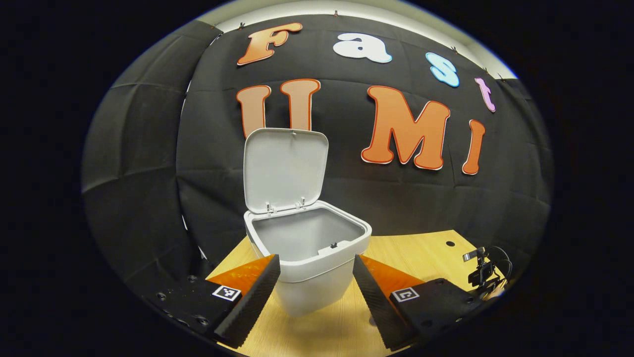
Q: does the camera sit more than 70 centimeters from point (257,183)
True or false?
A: False
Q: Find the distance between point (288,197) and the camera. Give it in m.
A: 0.380 meters
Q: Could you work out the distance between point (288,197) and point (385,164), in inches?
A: 14.4 inches
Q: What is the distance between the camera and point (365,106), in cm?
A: 45.4 centimeters
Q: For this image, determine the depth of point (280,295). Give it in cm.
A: 23.1 centimeters
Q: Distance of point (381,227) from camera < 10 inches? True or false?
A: False
